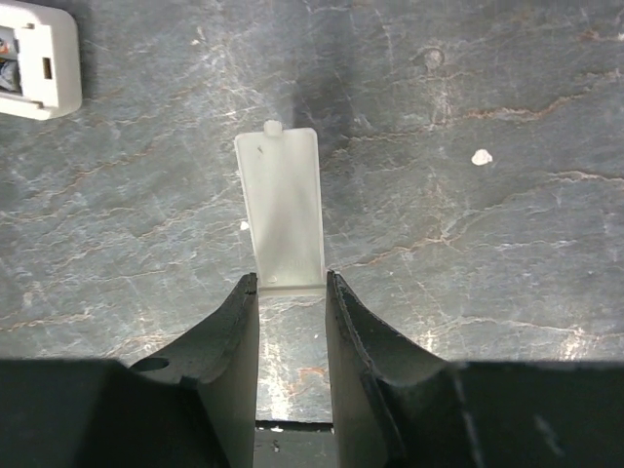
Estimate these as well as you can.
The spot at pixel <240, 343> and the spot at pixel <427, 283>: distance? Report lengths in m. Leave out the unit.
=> 0.121
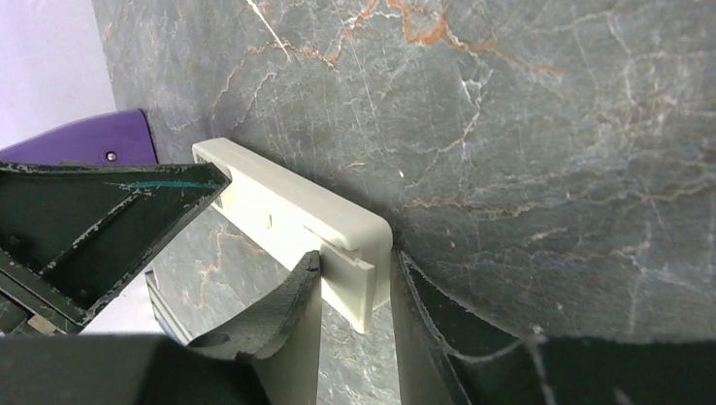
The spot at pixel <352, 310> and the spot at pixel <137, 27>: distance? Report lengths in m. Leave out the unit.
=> 0.322
